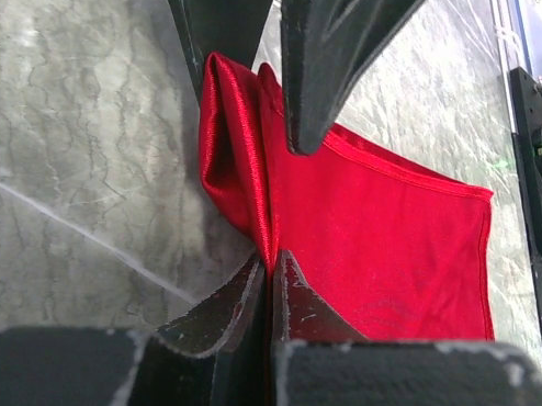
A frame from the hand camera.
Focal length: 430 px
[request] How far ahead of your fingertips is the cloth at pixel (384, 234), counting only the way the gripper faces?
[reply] approx. 5.3cm
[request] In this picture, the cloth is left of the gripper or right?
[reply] right
